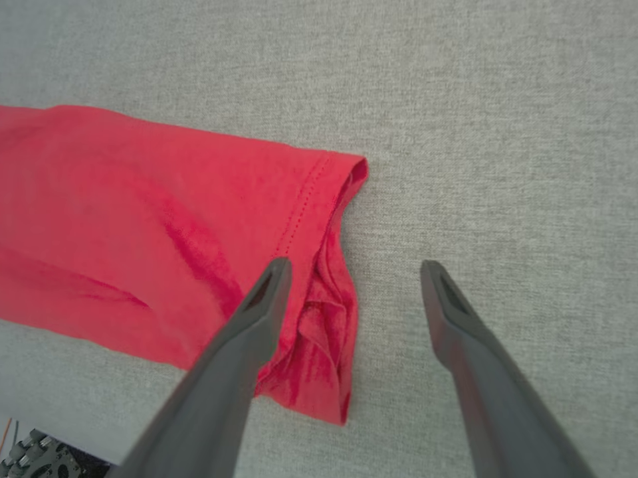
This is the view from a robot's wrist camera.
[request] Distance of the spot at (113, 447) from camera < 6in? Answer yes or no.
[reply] No
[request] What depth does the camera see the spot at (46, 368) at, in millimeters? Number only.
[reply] 230
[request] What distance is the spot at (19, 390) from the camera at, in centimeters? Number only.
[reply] 24.4
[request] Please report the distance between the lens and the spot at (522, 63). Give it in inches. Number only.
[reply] 5.2
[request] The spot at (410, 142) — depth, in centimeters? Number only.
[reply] 14.5
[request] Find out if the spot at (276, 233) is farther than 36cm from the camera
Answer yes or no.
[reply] No
